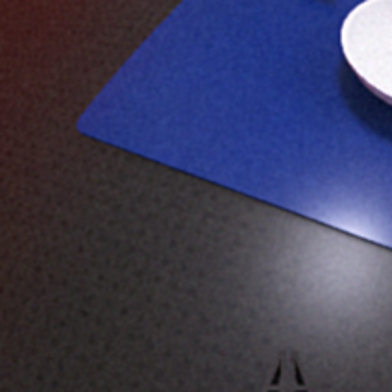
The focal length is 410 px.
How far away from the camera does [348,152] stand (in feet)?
0.633

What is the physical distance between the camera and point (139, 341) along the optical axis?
178mm

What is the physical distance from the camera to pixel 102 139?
240 mm

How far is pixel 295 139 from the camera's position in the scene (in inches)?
8.06

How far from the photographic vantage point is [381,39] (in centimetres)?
21.7

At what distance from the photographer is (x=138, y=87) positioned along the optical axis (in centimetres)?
25.4

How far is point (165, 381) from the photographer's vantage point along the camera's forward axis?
0.166 meters

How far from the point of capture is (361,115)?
202 mm
